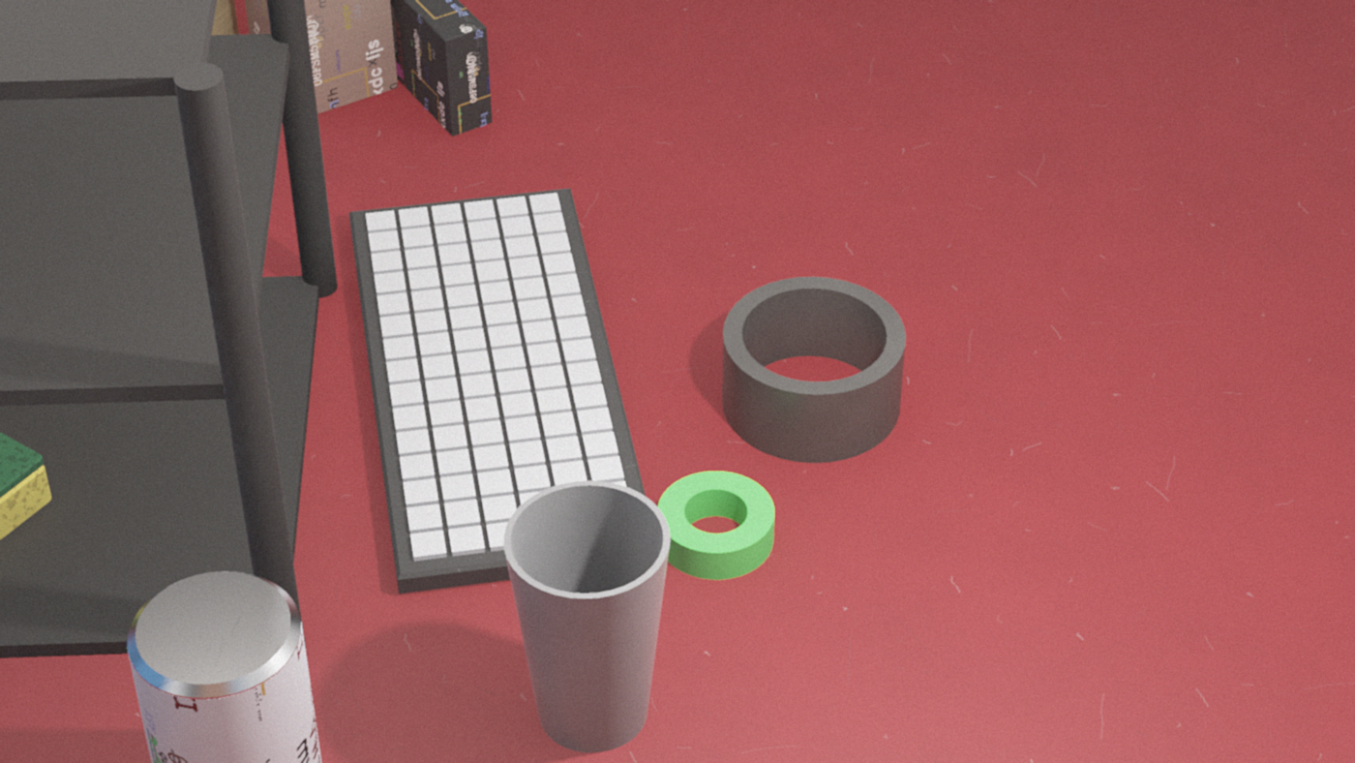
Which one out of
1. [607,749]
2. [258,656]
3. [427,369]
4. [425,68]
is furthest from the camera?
[425,68]

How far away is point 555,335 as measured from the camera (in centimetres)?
137.1

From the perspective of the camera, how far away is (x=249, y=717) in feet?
3.500

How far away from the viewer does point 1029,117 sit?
154.8cm

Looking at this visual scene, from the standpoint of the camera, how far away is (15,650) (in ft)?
3.966

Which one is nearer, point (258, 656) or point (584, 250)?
point (258, 656)

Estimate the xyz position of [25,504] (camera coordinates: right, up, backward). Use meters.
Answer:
(-0.327, -0.062, -1.263)

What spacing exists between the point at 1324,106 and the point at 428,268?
57.0 cm

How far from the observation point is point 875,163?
1.513 meters

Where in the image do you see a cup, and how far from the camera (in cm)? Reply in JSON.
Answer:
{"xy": [594, 631], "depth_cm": 110.1}

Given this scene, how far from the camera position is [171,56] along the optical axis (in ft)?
3.307

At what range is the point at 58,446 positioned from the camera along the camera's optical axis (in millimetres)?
1312

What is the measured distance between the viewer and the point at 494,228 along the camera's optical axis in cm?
143.8

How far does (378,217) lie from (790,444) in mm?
297

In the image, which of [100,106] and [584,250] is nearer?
[100,106]

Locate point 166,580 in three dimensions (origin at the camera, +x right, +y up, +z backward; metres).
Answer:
(-0.251, -0.098, -1.239)

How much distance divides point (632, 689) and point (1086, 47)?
646 mm

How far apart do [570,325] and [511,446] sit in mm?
101
